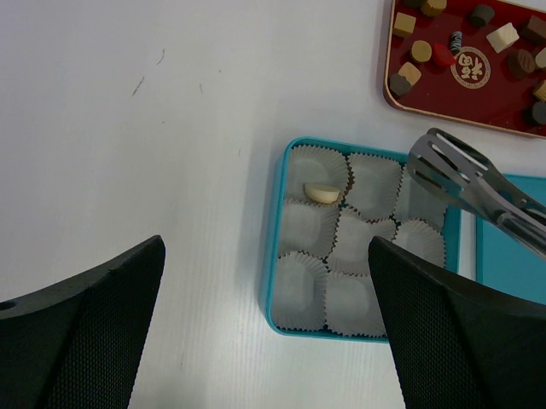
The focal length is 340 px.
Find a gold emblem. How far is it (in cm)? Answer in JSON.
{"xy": [471, 70], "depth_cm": 41.0}
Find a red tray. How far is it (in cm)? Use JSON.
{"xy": [493, 102], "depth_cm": 41.0}
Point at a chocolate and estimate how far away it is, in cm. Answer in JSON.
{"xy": [482, 14], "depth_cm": 40.4}
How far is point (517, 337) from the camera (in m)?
0.062
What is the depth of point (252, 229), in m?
0.352
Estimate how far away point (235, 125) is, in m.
0.360
